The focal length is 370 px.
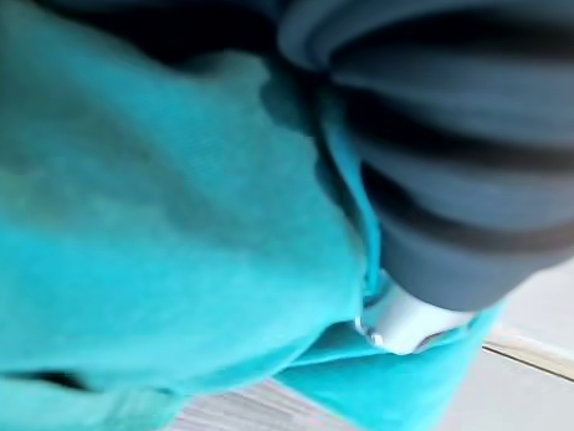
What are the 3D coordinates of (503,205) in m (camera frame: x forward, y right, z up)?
(0.077, 0.043, 0.002)

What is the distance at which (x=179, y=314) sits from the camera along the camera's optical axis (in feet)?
0.27

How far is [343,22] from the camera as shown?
0.07 m

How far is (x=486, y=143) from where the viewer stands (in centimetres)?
7.2

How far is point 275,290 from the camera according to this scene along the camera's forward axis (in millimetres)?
86

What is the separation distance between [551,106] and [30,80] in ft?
0.31

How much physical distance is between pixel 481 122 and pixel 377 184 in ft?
0.08

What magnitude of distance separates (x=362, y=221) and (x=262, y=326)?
3.6cm

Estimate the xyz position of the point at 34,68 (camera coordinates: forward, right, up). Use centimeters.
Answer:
(7.5, -5.0, 2.9)

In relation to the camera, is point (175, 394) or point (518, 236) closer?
point (518, 236)

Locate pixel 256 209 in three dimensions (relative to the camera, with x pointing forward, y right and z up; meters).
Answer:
(0.085, -0.007, 0.001)

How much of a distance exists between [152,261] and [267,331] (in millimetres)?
34

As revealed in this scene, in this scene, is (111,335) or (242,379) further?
(242,379)

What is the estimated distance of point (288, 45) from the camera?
7.5 cm

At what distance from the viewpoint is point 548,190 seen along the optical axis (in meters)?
0.07

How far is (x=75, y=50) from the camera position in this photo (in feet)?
0.25

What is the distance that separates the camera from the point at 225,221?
0.08 meters

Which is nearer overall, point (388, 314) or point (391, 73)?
point (391, 73)

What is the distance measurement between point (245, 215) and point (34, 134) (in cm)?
4.4

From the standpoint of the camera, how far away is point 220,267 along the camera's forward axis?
0.08 m
